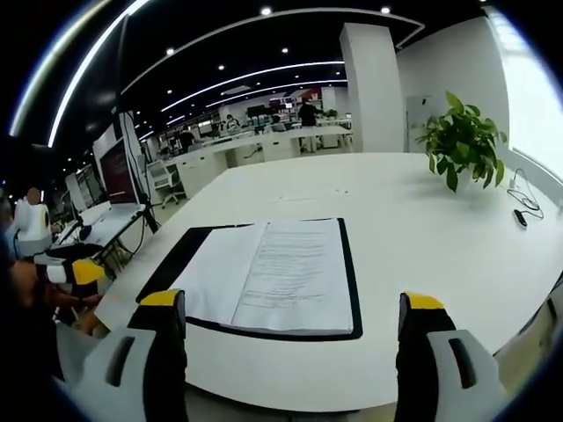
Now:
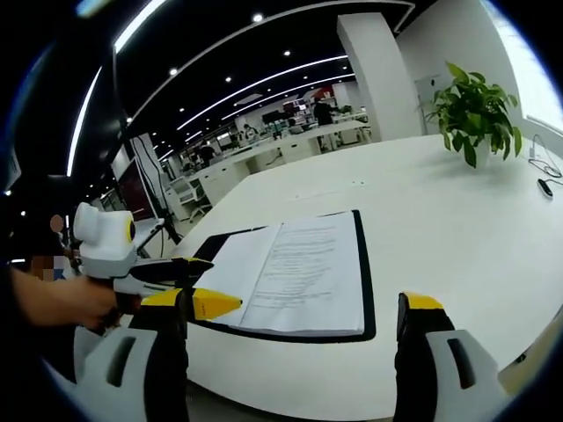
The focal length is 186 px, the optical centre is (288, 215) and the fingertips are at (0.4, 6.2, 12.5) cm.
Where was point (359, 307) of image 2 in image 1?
[347, 309]
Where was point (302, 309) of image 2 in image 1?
[293, 310]
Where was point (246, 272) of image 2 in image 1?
[233, 269]
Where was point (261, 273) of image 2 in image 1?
[249, 272]
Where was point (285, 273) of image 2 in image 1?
[274, 274]
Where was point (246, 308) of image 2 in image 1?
[236, 306]
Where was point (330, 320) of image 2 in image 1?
[321, 320]
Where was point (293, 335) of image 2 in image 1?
[286, 334]
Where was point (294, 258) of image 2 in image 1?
[282, 259]
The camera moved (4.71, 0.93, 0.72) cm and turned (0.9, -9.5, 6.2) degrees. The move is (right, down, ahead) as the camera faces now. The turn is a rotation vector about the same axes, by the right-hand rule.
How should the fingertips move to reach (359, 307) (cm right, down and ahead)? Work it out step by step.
In image 1: (347, 309)
Lens distortion: large, but it mostly cancels out here
Corrected for the turn = (347, 309) rotated by (-0.9, 9.5, -6.2) degrees = (395, 311)
Parallax in x = 395 - 359 = 36 px
Pixels from centre = 395 - 288 = 107 px
Depth = (focal length × move right - pixels from centre × move ahead) / parallax = (186 × 4.71 - 107 × 0.72) / 36 = (876.06 - 77.04) / 36 = 799.02 / 36 = 22.2 cm
Right of the camera ≈ 9.8 cm
Down from the camera ≈ 12.8 cm
From the fingertips = (right, down, depth) - fingertips = (9.8, 12.8, 22.2) - (0.4, 6.2, 12.5) = (9.4, 6.6, 9.7) cm
Between the fingers? no
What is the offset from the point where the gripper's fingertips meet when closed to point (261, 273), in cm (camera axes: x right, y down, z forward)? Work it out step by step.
In image 1: (249, 272)
Lens distortion: small
Corrected for the turn = (249, 272) rotated by (-0.9, 9.5, -6.2) degrees = (287, 276)
Parallax in x = 287 - 261 = 26 px
Pixels from centre = 287 - 288 = -1 px
Depth = (focal length × move right - pixels from centre × move ahead) / parallax = (186 × 4.71 - (-1) × 0.72) / 26 = (876.06 - (-0.72)) / 26 = 876.78 / 26 = 33.7 cm
Right of the camera ≈ -5.2 cm
Down from the camera ≈ 11.1 cm
From the fingertips = (right, down, depth) - fingertips = (-5.2, 11.1, 33.7) - (0.4, 6.2, 12.5) = (-5.6, 4.9, 21.2) cm
Between the fingers? no
